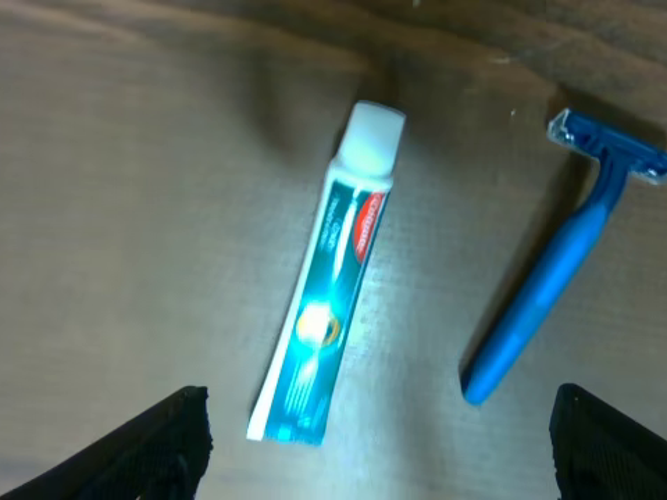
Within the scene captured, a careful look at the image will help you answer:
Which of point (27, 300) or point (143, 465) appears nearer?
point (143, 465)

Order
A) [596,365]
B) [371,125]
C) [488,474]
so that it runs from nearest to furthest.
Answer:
1. [371,125]
2. [596,365]
3. [488,474]

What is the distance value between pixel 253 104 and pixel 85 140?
0.197 feet

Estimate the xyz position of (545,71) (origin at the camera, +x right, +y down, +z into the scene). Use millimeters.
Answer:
(67, -56, 136)

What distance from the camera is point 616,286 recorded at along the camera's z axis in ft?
0.524

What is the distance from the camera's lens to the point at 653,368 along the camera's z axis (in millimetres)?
171

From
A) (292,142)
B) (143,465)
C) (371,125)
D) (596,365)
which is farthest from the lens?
(596,365)

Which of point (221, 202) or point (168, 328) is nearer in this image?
point (221, 202)

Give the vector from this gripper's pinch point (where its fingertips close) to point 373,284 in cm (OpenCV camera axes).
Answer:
(0.8, -2.1, 7.4)

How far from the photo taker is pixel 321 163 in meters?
0.154

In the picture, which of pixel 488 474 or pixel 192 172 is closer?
pixel 192 172

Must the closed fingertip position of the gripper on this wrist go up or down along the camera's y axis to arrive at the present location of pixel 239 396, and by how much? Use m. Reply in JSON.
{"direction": "down", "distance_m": 0.028}

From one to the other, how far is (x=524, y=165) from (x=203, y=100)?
10.9cm

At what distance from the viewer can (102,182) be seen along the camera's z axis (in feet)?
0.541

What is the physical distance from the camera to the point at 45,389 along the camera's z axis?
202mm

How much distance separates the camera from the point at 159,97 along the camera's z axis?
152 millimetres

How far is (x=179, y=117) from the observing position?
154mm

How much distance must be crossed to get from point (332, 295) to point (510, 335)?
0.067 meters

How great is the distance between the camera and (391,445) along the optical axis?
197 mm

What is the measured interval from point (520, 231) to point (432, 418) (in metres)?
0.089

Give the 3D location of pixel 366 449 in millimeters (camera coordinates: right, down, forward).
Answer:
(15, 88, 199)

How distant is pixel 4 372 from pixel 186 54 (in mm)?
156

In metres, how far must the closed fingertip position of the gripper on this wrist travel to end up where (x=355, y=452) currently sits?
0.119

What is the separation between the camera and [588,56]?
133 mm

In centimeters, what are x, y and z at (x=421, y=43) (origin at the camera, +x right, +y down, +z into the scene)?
(2.7, -6.4, 13.8)

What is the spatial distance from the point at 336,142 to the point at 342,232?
3.2 centimetres

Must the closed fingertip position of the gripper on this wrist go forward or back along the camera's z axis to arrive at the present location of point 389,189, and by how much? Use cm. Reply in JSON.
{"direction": "forward", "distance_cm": 4.8}
